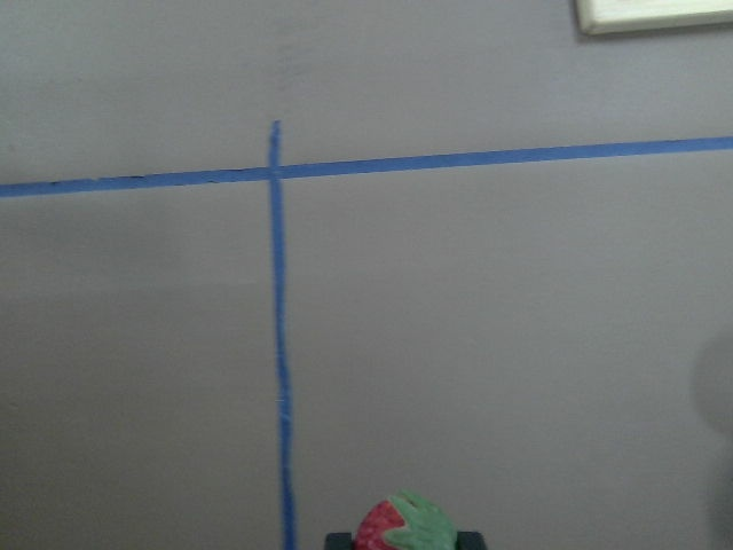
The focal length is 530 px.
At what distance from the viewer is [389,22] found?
1.352ft

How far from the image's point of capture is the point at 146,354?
0.389 meters

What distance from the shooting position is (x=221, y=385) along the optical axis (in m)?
0.389

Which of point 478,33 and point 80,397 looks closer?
point 80,397

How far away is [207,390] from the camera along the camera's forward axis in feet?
1.274

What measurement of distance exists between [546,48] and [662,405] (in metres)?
0.285

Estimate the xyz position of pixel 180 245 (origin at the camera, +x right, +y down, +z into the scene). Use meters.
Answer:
(-0.139, -0.024, 0.396)

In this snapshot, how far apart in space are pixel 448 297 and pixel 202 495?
0.229 m

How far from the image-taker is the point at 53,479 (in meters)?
0.380

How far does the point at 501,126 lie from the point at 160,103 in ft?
0.851

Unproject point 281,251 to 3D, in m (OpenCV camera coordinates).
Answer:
(-0.064, -0.020, 0.397)

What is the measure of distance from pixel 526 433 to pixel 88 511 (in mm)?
321

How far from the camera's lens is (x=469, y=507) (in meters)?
0.387

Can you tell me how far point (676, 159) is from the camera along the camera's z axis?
1.341 ft

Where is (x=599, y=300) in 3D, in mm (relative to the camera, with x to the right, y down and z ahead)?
(174, 17, 400)

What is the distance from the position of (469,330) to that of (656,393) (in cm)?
14.8

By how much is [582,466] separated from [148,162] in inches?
15.51

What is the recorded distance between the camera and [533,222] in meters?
0.403

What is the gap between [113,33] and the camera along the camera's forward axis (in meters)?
0.407
